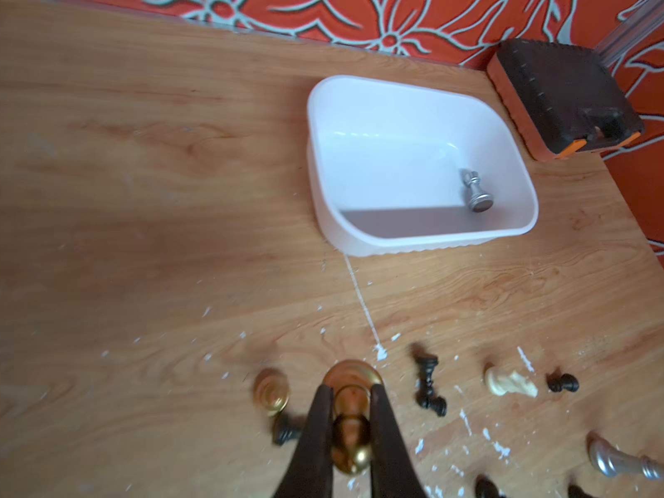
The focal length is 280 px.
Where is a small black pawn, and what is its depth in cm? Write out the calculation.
Position in the image: (566, 382)
Edge pixels: (547, 382), (578, 382)
Span in the image = 578 - 547 = 31 px
Actual span ≈ 3.3 cm
Distance from the camera = focal length * actual span / span in the image = 280 * 3.3 / 31 = 29.8 cm
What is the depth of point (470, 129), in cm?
34.9
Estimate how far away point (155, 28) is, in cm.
28.9
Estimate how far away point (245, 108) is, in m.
0.29
